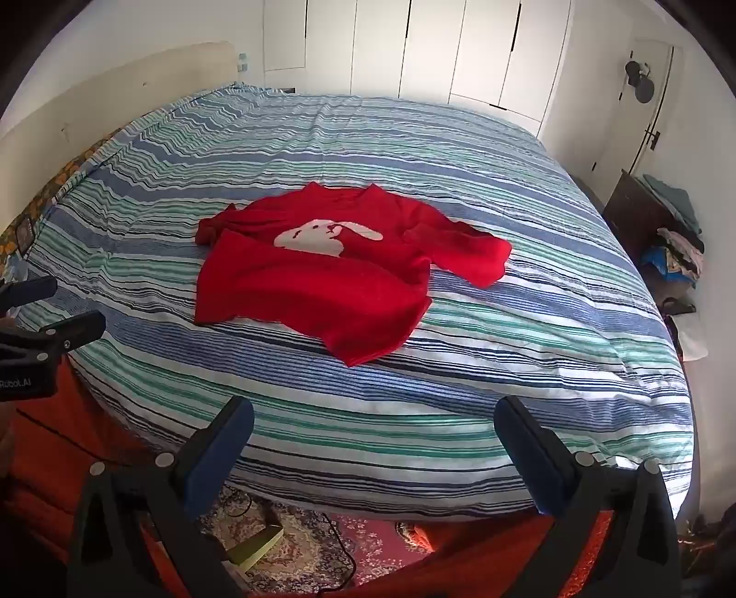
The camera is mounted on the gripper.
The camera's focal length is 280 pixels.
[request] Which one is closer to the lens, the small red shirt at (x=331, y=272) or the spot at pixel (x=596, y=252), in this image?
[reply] small red shirt at (x=331, y=272)
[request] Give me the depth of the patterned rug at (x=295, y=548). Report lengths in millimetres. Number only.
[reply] 498
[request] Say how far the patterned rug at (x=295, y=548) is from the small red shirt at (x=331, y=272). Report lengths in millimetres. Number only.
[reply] 651
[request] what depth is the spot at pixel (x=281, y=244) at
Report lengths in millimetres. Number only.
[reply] 440
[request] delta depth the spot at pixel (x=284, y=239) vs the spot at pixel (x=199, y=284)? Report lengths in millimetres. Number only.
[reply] 93
